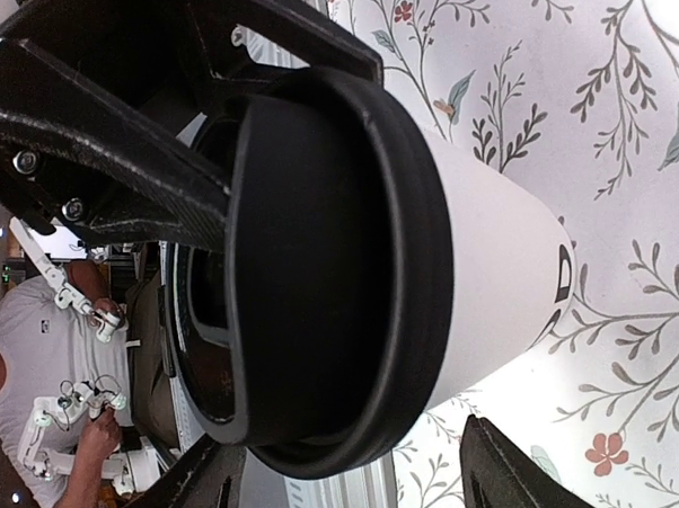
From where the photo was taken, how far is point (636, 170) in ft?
0.344

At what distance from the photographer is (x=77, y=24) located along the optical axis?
7.2cm

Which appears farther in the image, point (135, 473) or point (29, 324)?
point (29, 324)

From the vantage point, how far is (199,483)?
0.066m

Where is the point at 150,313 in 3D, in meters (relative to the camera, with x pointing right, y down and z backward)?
(-0.441, 0.141, -0.818)

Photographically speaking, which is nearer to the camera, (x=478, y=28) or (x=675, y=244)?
(x=675, y=244)

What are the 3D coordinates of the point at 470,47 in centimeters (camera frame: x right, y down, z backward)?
(6.3, -10.0, -16.0)

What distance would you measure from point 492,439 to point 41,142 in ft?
0.372

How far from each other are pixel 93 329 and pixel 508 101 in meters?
1.089

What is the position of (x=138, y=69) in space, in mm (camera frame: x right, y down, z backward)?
(-63, -57, -99)

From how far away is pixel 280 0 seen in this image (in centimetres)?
7.0

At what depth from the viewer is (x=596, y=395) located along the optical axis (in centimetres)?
11.5

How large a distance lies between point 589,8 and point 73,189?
0.635 ft

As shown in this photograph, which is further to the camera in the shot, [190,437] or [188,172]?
[190,437]

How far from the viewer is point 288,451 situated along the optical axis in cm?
6.7

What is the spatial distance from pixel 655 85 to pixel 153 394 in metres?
0.977

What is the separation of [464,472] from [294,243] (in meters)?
0.083

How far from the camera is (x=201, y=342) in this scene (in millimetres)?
88

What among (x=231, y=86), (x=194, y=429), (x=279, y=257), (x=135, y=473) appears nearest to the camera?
(x=279, y=257)

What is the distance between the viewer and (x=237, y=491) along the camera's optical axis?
89 millimetres

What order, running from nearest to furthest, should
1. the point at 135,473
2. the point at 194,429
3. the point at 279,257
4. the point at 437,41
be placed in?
the point at 279,257 < the point at 437,41 < the point at 194,429 < the point at 135,473

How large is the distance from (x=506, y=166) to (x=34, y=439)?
44.07 inches

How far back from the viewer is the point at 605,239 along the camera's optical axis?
0.116 meters
